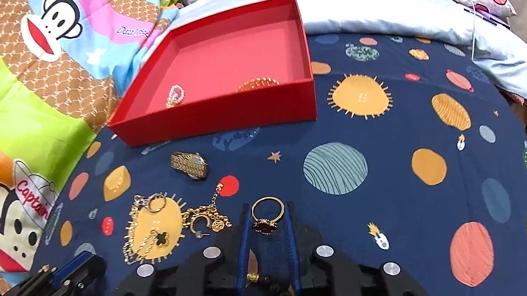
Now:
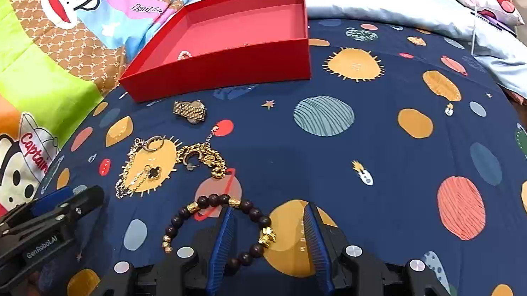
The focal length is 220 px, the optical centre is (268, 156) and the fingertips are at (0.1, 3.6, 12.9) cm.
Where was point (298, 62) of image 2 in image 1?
[303, 103]
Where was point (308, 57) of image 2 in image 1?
[314, 96]
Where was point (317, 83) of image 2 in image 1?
[324, 125]
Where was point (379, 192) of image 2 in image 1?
[395, 255]
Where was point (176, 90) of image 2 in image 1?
[172, 135]
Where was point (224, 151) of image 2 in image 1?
[233, 216]
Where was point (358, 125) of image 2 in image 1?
[372, 178]
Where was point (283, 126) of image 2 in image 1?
[293, 185]
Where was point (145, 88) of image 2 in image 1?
[138, 133]
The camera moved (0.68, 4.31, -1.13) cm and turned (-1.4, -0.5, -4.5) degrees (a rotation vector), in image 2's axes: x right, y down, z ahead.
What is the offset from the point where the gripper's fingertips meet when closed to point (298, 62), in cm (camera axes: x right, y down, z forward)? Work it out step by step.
Match in image 1: (303, 103)
Lens distortion: too large to triangulate
Estimated depth: about 19.3 cm
Right of the camera: about 2.9 cm
Down from the camera: about -9.0 cm
Offset = (right, down, depth) - fingertips = (2.9, -9.0, 19.3) - (0.1, 3.6, 12.9) = (2.8, -12.6, 6.4) cm
Between the fingers? no
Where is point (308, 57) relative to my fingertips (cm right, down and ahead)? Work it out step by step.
Match in image 1: (314, 96)
Lens distortion: too large to triangulate
Estimated depth: about 18.7 cm
Right of the camera: about 3.7 cm
Down from the camera: about -9.3 cm
Offset = (right, down, depth) - fingertips = (3.7, -9.3, 18.7) - (0.1, 3.6, 12.9) = (3.6, -12.9, 5.8) cm
Between the fingers? no
